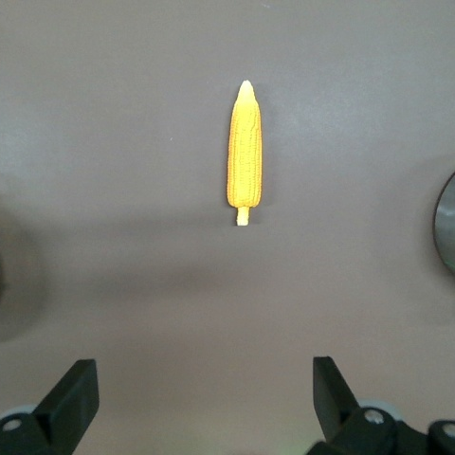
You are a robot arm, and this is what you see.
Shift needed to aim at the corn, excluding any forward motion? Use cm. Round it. Right 3 cm and up 8 cm
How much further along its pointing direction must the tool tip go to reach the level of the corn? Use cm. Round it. 38 cm
